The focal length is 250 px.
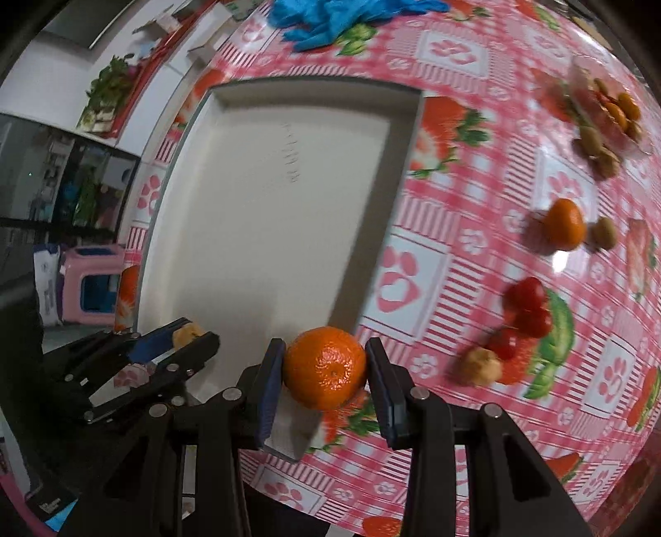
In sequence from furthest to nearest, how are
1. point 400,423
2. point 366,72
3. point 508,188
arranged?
point 366,72 → point 508,188 → point 400,423

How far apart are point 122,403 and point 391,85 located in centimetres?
25.7

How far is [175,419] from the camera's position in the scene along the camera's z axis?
0.213ft

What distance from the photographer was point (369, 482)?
172 mm

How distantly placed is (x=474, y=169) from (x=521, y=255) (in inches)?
2.82

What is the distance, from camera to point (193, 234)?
8.72 inches

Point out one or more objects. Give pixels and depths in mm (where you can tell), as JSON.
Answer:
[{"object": "bright orange mandarin", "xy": [324, 367], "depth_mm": 98}, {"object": "glossy pink-and-white checked tablecloth", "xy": [454, 62]}, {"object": "small olive-brown fruit", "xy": [604, 233]}]

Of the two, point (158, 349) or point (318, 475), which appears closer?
point (158, 349)

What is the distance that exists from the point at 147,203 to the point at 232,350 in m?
0.18

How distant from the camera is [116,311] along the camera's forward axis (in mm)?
216

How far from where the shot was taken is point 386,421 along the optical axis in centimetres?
7.0

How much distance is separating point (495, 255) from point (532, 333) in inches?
2.46

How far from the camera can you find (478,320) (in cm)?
15.2

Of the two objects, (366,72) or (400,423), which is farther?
(366,72)

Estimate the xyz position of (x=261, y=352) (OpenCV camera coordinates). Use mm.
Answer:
(-51, 58, 198)

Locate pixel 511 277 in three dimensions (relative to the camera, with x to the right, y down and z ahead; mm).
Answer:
(133, -3, 145)

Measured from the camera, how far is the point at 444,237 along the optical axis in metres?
0.16

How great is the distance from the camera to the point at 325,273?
7.18 inches
